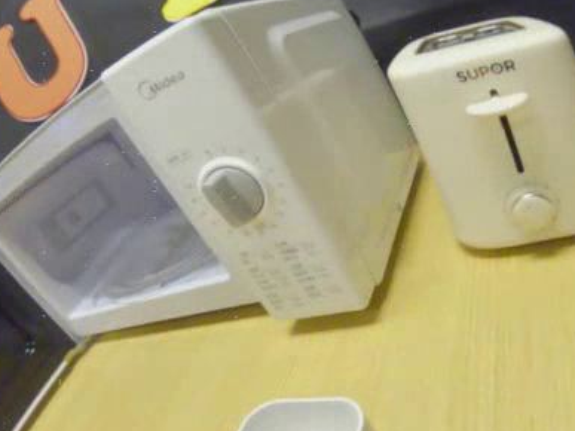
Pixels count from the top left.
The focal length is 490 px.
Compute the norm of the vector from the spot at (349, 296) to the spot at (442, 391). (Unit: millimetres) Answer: Looks like 95 mm.
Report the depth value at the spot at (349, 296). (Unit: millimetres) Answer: It's about 300 mm away.
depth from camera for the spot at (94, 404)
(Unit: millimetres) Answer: 384 mm or so.
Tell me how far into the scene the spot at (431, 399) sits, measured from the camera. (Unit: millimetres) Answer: Around 226 mm.
